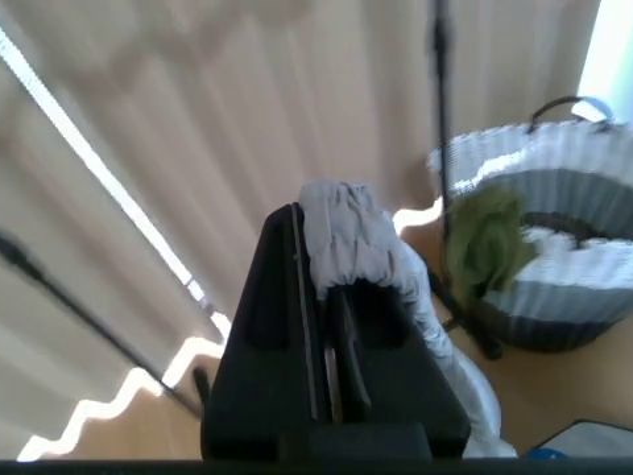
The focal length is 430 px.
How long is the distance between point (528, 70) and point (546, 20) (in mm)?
130

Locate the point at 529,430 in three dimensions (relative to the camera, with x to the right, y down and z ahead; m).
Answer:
(0.466, 0.428, 0.995)

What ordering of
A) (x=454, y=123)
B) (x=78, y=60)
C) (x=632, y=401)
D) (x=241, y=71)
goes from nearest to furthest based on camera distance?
(x=78, y=60) → (x=241, y=71) → (x=632, y=401) → (x=454, y=123)

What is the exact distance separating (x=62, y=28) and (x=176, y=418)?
1.033 m

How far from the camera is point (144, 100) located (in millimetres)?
766

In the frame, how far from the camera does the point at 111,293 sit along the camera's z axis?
1006mm

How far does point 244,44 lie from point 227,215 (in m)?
0.394

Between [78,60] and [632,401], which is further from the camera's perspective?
[632,401]

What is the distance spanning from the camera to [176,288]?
1.057m

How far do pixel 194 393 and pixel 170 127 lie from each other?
793mm

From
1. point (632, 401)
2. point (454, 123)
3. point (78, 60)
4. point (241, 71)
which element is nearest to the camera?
point (78, 60)

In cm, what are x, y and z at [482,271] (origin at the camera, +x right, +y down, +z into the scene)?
(30.9, 6.3, 84.9)

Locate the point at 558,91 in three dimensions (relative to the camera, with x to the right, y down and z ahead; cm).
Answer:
(73.7, -44.9, 139.3)

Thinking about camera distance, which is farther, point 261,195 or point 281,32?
point 261,195

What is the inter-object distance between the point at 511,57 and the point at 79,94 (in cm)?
106.1

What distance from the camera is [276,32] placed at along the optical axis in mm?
806

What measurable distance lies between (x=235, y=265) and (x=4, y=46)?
2.358ft

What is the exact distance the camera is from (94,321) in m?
0.701

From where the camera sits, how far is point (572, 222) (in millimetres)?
1117

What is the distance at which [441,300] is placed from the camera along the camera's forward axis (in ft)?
4.016

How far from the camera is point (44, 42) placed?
607 millimetres

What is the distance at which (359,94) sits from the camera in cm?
98.9
